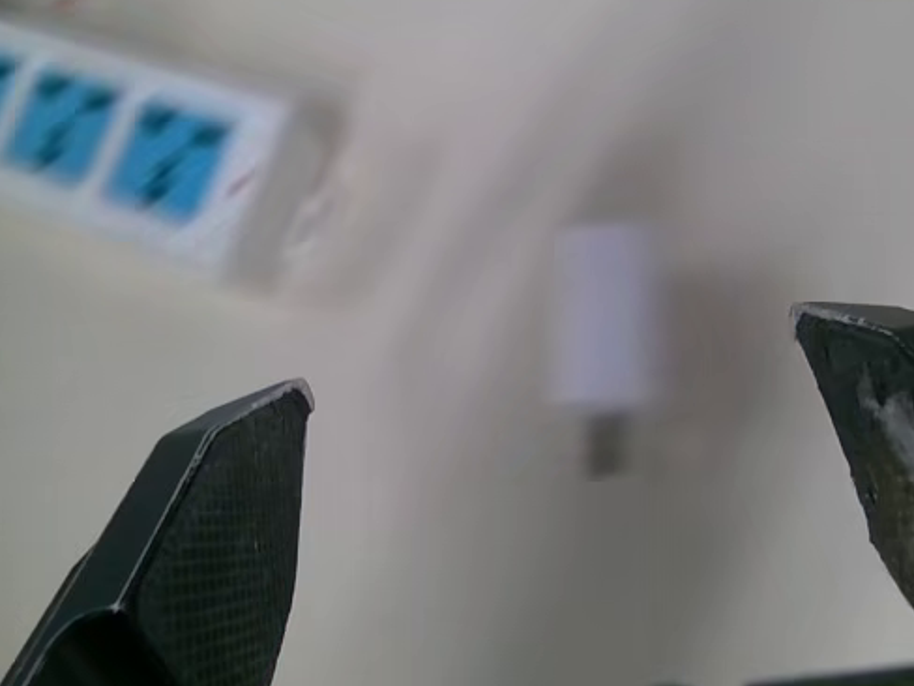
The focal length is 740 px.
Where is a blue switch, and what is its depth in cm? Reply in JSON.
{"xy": [163, 177], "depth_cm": 19.8}
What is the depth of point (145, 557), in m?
0.064
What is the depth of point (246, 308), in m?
0.209
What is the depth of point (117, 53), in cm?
20.6
